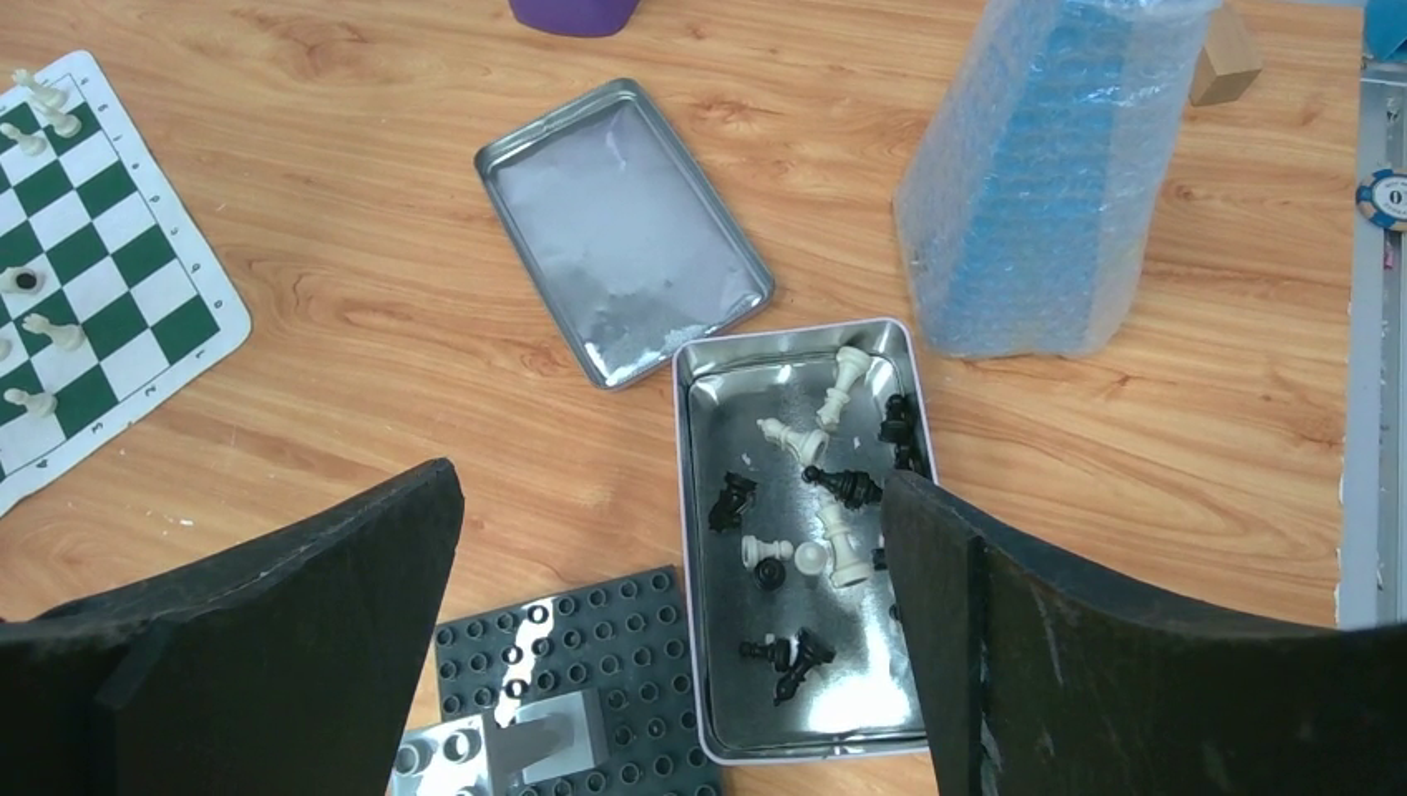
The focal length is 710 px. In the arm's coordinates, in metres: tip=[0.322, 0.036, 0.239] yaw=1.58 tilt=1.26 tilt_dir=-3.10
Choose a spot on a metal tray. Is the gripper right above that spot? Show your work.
Metal tray: at (642, 264)
Where the gripper would land: (734, 595)
Offset right in the image: about -0.050 m
Offset up in the image: about 0.190 m
Image right, in the arm's axes = (cos(yaw), sin(yaw)) = (cos(1.58), sin(1.58)) = (-0.009, 1.000)
Image up, in the arm's axes = (-sin(yaw), cos(yaw)) = (-1.000, -0.009)
Move = offset right * image right + offset up * image up = -0.050 * (-0.009, 1.000) + 0.190 * (-1.000, -0.009) = (-0.190, -0.052) m
New position = tip + move = (0.322, 0.036) + (-0.190, -0.052) = (0.132, -0.016) m
Distance to move = sqrt((-0.190)^2 + (-0.052)^2) = 0.197 m
Lined up (within 0.02 m)? 0.197 >= 0.02, so no
